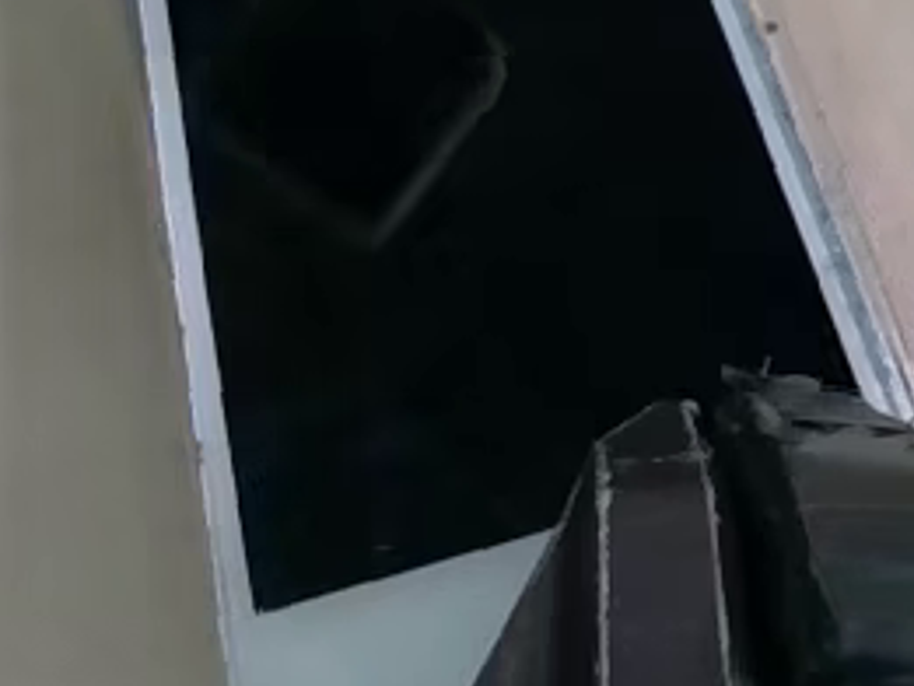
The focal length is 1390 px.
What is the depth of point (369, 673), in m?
0.11
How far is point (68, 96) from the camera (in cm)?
14.0
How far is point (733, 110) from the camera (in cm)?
12.5
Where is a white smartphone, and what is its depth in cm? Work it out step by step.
Position in the image: (621, 232)
Edge pixels: (176, 298), (772, 54)
Size in the image = √((772 − 176)² + (298 − 54)²) = 644 px
Actual size ≈ 5.9 cm
Distance = focal length × actual size ÷ size in the image = 1390 × 5.9 ÷ 644 = 12.7 cm
